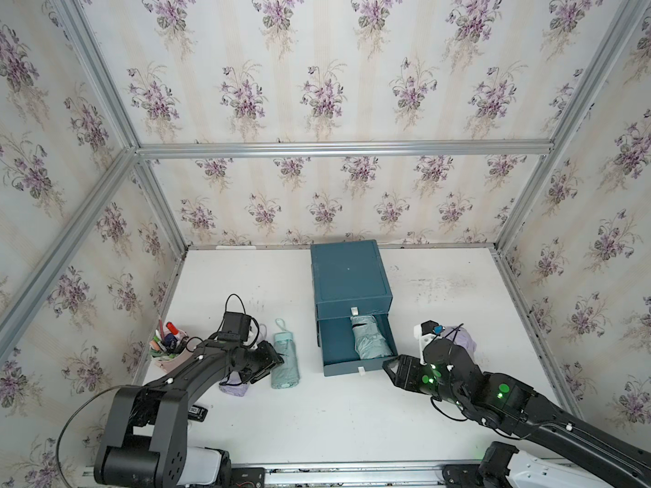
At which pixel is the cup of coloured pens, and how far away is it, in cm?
(166, 337), 87.8 cm
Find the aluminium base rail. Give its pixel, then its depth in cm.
(368, 485), 76.1 cm
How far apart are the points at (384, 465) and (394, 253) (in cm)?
74.3
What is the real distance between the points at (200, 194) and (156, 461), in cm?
87.2
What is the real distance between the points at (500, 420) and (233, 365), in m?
0.49
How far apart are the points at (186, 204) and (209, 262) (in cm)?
20.9
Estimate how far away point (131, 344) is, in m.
0.97
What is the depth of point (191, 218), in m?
1.17
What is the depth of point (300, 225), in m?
1.20
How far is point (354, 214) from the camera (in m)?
1.18
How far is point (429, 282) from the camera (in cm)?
113.2
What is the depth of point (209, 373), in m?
0.58
